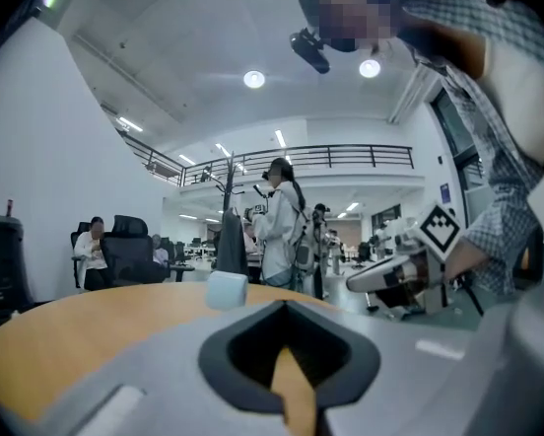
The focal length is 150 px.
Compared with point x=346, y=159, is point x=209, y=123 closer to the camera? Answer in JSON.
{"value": false}
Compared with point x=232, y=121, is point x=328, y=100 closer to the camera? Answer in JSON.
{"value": true}
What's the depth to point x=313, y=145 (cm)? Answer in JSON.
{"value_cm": 378}
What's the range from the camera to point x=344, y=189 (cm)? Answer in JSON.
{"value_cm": 361}
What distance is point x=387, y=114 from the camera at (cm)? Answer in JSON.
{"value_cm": 327}
